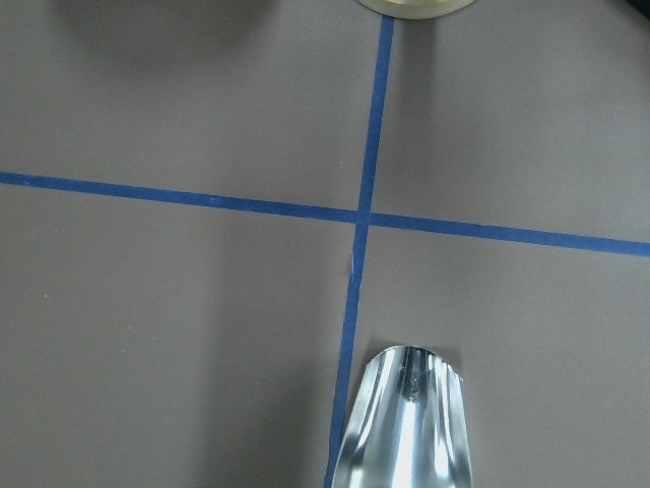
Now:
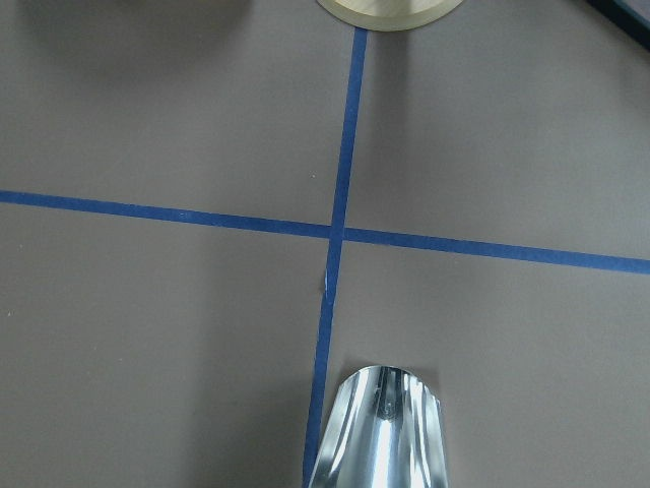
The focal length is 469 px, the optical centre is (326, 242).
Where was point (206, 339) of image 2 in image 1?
[237, 319]
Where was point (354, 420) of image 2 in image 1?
[381, 397]
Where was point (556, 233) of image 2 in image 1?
[577, 218]
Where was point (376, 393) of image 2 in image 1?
[401, 372]
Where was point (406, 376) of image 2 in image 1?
[430, 356]
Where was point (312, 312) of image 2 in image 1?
[339, 294]
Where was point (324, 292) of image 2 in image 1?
[350, 275]
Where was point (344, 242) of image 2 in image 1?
[370, 227]
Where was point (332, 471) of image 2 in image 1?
[359, 446]
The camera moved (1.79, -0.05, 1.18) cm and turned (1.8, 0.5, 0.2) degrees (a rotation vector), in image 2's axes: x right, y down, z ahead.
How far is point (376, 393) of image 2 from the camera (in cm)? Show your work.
Same point in image 1: (401, 372)
Lens distortion: small
With the camera's turn undone = (401, 372) rotated by (-1.8, -0.5, -0.2) degrees = (398, 388)
Disparity in x = 398 - 376 = 22 px
Pixels from centre = 398 - 326 = 72 px
Depth = (focal length * move right - pixels from centre * move ahead) / disparity = (469 * 1.79 - 72 * 1.18) / 22 = (839.51 - 84.96) / 22 = 754.55 / 22 = 34.3 cm
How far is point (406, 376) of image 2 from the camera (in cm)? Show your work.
Same point in image 1: (430, 356)
Lens distortion: small
With the camera's turn undone = (430, 356) rotated by (-1.8, -0.5, -0.2) degrees = (427, 371)
Disparity in x = 427 - 406 = 21 px
Pixels from centre = 427 - 326 = 101 px
Depth = (focal length * move right - pixels from centre * move ahead) / disparity = (469 * 1.79 - 101 * 1.18) / 21 = (839.51 - 119.18) / 21 = 720.33 / 21 = 34.3 cm
